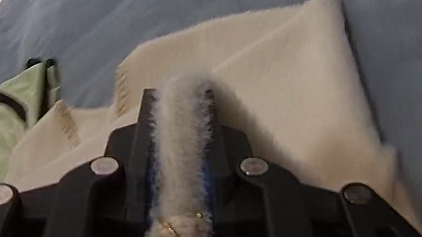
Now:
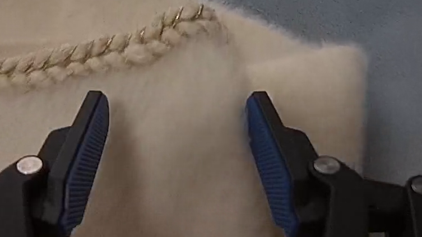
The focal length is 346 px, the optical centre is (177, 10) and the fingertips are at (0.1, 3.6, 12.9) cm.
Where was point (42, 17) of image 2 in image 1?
[194, 56]
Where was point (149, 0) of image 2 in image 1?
[238, 23]
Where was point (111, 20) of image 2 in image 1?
[227, 43]
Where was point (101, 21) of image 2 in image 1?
[221, 42]
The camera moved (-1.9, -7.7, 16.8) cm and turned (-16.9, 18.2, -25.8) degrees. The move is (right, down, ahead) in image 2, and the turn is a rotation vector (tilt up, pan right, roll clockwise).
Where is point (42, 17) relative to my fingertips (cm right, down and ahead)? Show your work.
Same point in image 1: (194, 56)
Lens distortion: small
Corrected for the turn = (194, 56) rotated by (16.9, -18.2, 25.8) degrees = (85, -67)
Parallax in y = -67 - 17 = -84 px
Pixels from centre = -67 - 10 = -77 px
Depth = (focal length × move down - pixels from centre × move ahead) / parallax = (346 × (-7.7) - (-77) × 16.8) / (-84) = (-2664.2 - (-1293.6)) / (-84) = -1370.6 / (-84) = 16.3 cm
Right of the camera ≈ -6.7 cm
Down from the camera ≈ 0.3 cm
From the fingertips = (right, down, depth) - fingertips = (-6.7, 0.3, 16.3) - (0.1, 3.6, 12.9) = (-6.8, -3.3, 3.4) cm
Is that point where the fingertips would close? no
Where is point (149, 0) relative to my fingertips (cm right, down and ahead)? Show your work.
Same point in image 1: (238, 23)
Lens distortion: small
Corrected for the turn = (238, 23) rotated by (16.9, -18.2, 25.8) degrees = (142, -77)
Parallax in y = -77 - 0 = -77 px
Pixels from centre = -77 - 10 = -87 px
Depth = (focal length × move down - pixels from centre × move ahead) / parallax = (346 × (-7.7) - (-87) × 16.8) / (-77) = (-2664.2 - (-1461.6)) / (-77) = -1202.6 / (-77) = 15.6 cm
Right of the camera = (x - centre x) × depth / focal length = (149 - 177) × 15.6 / 346 = -1.3 cm
Down from the camera = (y - centre y) × depth / focal length = (0 - 10) × 15.6 / 346 = -0.5 cm
From the fingertips = (right, down, depth) - fingertips = (-1.3, -0.5, 15.6) - (0.1, 3.6, 12.9) = (-1.4, -4.1, 2.7) cm
Is that point where the fingertips would close? no
